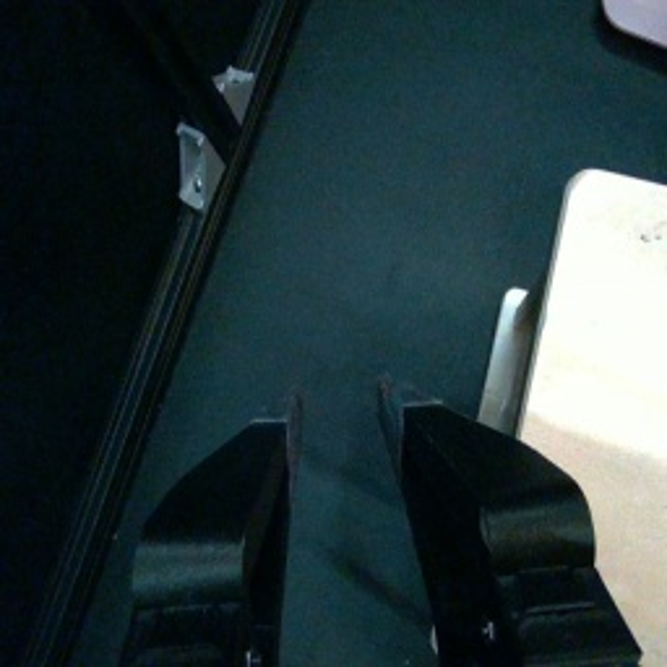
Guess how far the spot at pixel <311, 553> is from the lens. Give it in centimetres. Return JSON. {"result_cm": 28.8}
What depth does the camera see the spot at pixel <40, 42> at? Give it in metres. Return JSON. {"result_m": 0.213}
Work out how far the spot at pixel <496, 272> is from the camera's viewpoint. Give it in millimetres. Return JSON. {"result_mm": 288}
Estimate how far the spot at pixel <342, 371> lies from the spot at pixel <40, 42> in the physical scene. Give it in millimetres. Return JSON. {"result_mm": 229}
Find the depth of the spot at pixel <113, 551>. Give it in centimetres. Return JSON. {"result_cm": 32.0}
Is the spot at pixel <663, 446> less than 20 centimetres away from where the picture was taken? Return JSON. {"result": true}
